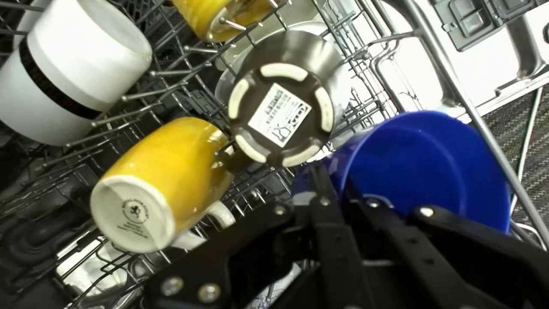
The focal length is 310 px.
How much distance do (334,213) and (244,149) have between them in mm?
87

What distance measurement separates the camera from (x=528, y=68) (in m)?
0.58

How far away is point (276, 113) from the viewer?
0.593 ft

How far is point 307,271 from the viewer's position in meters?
0.09

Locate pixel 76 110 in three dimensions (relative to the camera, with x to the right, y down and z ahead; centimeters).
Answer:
(-16.4, -3.7, 26.1)

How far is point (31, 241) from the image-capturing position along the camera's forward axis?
1.072 ft

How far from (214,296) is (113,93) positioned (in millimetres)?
237

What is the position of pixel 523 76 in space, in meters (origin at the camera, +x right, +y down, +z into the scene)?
(0.466, -0.147, 0.590)

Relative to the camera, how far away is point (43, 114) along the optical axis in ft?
0.83

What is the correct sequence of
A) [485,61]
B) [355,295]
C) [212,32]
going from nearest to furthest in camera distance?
[355,295], [212,32], [485,61]

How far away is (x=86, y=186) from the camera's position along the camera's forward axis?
0.34m

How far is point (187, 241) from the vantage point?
0.748 feet

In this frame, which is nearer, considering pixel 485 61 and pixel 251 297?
pixel 251 297

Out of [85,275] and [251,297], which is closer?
[251,297]

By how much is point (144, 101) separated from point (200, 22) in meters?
0.12

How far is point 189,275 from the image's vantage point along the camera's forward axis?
86mm

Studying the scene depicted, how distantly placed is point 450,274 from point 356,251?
0.02 metres
